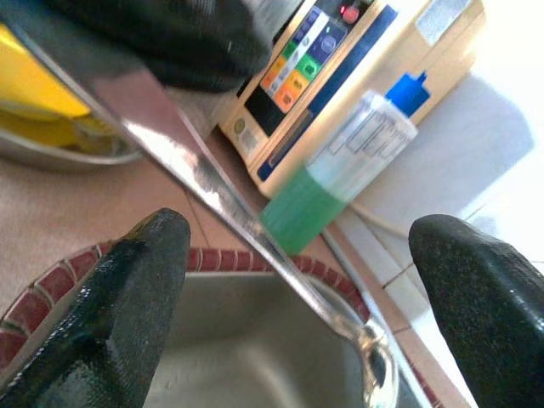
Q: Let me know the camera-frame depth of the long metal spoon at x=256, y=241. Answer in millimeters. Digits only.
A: 93
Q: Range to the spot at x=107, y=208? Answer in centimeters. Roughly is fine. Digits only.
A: 23
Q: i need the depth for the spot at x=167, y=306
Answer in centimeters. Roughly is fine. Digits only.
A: 8
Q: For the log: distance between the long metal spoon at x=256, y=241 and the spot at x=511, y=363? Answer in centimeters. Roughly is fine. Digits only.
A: 6
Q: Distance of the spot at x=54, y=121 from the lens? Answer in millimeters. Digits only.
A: 244
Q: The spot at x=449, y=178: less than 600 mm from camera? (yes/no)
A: Yes.
